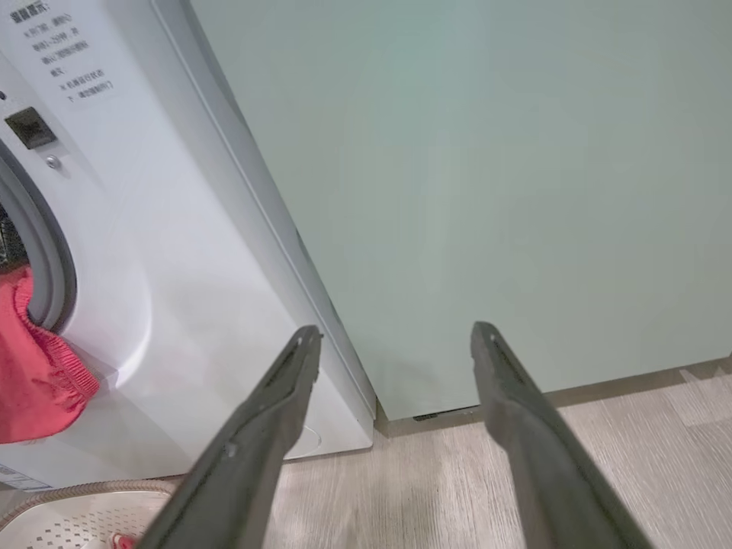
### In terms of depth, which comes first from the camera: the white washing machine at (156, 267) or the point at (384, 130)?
the point at (384, 130)

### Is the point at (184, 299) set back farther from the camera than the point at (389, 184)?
yes

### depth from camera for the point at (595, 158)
roughly 24.3cm

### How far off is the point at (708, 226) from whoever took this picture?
roughly 27.9cm

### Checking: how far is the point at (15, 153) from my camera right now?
roughly 25.6cm

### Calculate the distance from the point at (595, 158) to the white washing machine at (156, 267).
roughly 32.9cm

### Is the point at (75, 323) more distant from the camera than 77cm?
no

